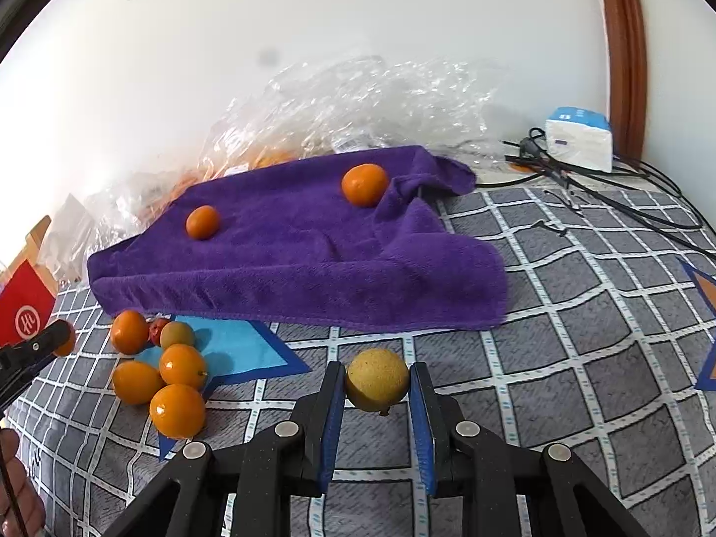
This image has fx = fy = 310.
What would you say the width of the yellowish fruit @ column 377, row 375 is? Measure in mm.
around 25 millimeters
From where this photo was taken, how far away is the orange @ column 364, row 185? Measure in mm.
around 254 millimeters
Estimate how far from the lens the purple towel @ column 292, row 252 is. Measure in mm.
around 236 millimeters
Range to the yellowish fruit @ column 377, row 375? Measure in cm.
around 10.6 centimeters
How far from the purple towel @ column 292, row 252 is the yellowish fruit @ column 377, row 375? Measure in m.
around 0.159 meters
